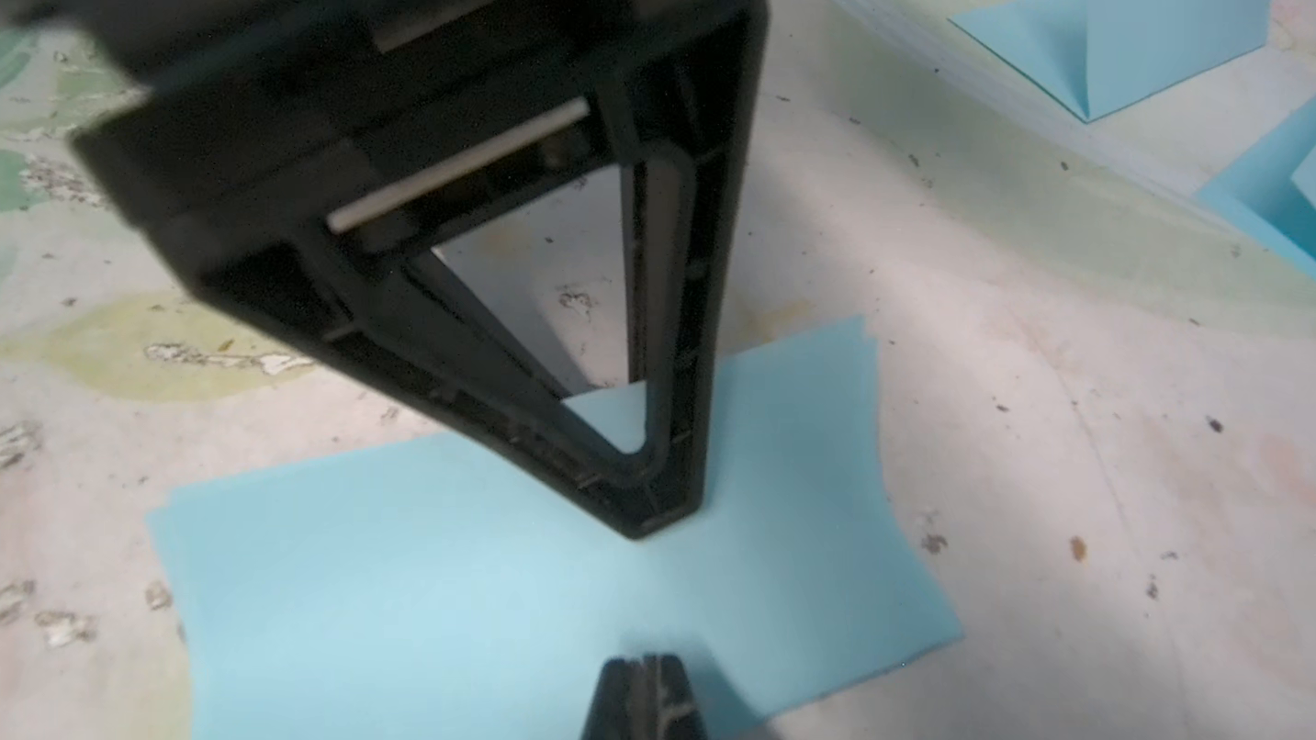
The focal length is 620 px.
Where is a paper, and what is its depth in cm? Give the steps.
Location: (407, 604)
Endpoints: (194, 703), (896, 525)
Span in the image = sqrt((896 - 194)**2 + (703 - 525)**2) = 724 px
True span ~ 12.2 cm
Depth = focal length * true span / span in the image = 620 * 12.2 / 724 = 10.4 cm
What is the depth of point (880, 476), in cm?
12.5
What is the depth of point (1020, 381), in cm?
14.2
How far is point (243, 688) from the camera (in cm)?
9.6
